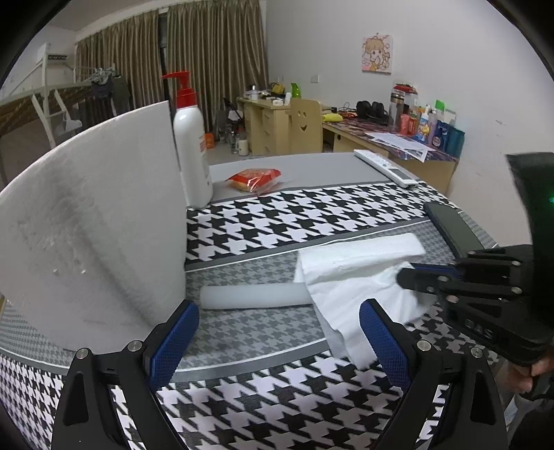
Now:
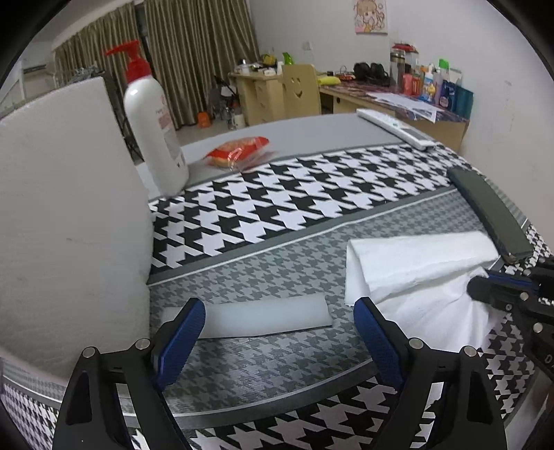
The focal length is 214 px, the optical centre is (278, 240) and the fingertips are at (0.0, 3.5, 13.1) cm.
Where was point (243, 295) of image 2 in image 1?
[262, 282]
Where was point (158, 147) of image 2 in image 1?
[196, 167]
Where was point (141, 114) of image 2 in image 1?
[188, 138]
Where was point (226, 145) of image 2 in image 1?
[246, 172]
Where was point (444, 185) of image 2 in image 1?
[419, 216]
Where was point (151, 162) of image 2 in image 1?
[187, 178]
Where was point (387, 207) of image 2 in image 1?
[369, 231]
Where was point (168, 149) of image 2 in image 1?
[203, 169]
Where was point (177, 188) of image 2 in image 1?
[205, 202]
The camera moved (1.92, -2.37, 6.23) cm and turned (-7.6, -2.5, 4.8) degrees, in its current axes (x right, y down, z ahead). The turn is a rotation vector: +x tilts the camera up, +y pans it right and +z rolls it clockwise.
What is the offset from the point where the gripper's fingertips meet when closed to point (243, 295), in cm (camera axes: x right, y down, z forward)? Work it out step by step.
Match in image 1: (262, 282)
Lens distortion: small
With the camera's turn undone = (262, 282) rotated by (7.6, 2.5, -4.8) degrees = (274, 254)
Parallax in y = 254 - 295 = -41 px
Pixels from centre = 254 - 240 = 14 px
Depth = (focal length · move down - pixels from centre · move ahead) / parallax = (214 · (-2.37) - 14 · 6.23) / (-41) = (-507.18 - 87.22) / (-41) = -594.4 / (-41) = 14.5 cm
Right of the camera = (x - centre x) · depth / focal length = (243 - 278) · 14.5 / 214 = -2.4 cm
Down from the camera = (y - centre y) · depth / focal length = (295 - 240) · 14.5 / 214 = 3.7 cm
Offset = (right, down, depth) - fingertips = (-2.4, 3.7, 14.5) - (0.0, 3.5, 13.1) = (-2.4, 0.2, 1.4) cm
Between the fingers? maybe
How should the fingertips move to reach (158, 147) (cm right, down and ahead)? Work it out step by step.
Match in image 1: (196, 167)
Lens distortion: too large to triangulate
Estimated depth ≈ 18.1 cm
Right of the camera ≈ -12.5 cm
Down from the camera ≈ -9.7 cm
Offset = (right, down, depth) - fingertips = (-12.5, -9.7, 18.1) - (0.0, 3.5, 13.1) = (-12.5, -13.2, 5.0) cm
Between the fingers? no
